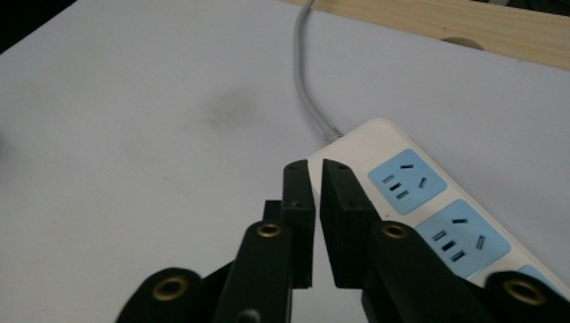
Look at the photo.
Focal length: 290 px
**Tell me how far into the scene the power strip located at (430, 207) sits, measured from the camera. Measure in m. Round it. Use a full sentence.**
In this image, the depth of the power strip located at (430, 207) is roughly 0.17 meters.

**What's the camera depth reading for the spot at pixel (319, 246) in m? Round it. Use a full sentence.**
The image puts the spot at pixel (319, 246) at a depth of 0.20 meters.

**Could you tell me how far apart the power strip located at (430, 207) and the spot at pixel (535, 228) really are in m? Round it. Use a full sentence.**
The straight-line distance between the power strip located at (430, 207) and the spot at pixel (535, 228) is 0.07 meters.

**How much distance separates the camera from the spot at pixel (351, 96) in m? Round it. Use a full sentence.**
The spot at pixel (351, 96) sits 0.25 meters from the camera.

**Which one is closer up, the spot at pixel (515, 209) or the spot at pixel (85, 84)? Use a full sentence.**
In the comparison between the spot at pixel (515, 209) and the spot at pixel (85, 84), the closer to the camera is the spot at pixel (515, 209).

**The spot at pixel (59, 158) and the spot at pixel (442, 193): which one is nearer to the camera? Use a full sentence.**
The nearer to the camera, of the spot at pixel (59, 158) and the spot at pixel (442, 193), is the spot at pixel (442, 193).

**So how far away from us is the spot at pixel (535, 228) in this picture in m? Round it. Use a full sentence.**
The estimated depth of the spot at pixel (535, 228) from the camera is 0.17 meters.

